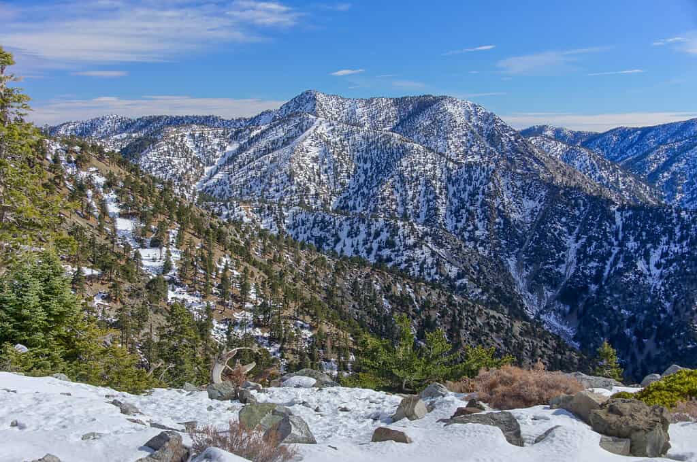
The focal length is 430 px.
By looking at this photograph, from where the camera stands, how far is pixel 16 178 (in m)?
18.5

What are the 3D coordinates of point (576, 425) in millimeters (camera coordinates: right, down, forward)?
(5954, 5075, 11328)

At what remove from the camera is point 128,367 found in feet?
76.8

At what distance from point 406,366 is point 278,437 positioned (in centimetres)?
1508

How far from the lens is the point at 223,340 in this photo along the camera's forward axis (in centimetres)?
6003

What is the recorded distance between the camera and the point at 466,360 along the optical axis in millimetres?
26875

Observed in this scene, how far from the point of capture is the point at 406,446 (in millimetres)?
10305

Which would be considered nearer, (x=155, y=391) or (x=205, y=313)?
(x=155, y=391)

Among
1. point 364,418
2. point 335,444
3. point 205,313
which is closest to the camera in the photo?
point 335,444

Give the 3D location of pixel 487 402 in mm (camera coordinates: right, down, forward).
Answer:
(4829, 5980, 15148)

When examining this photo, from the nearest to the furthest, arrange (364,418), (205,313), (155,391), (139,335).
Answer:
(364,418) → (155,391) → (139,335) → (205,313)

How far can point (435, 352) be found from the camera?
79.5ft

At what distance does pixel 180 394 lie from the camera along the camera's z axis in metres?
17.0

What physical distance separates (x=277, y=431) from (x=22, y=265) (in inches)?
612

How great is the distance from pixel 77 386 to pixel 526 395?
1555cm

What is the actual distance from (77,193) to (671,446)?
86641 mm

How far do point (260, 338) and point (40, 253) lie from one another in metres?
52.2

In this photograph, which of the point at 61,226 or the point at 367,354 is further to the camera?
the point at 61,226

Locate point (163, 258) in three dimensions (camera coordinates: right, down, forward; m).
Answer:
(-32.18, 4.72, 75.38)

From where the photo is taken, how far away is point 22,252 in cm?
1900

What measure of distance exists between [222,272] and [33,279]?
58570mm

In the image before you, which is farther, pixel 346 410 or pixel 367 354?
pixel 367 354

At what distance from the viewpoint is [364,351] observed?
30953 mm
